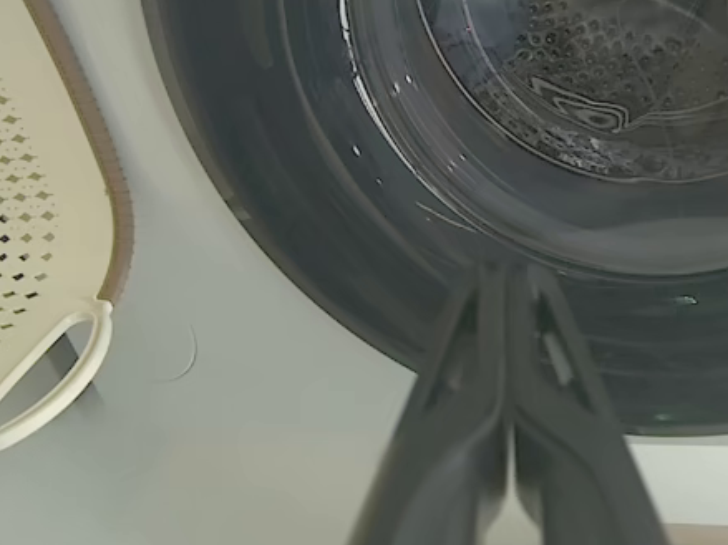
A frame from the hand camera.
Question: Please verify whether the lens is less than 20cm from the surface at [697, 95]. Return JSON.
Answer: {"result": false}

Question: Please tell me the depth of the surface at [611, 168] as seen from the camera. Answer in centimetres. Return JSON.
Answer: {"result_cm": 40.0}

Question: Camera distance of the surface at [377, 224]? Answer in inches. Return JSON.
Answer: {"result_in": 16.3}

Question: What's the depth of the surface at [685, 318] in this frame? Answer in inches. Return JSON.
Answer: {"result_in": 15.6}

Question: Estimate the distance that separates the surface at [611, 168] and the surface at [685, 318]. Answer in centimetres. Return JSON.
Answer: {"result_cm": 8.4}

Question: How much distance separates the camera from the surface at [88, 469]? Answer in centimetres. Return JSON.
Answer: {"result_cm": 66.2}

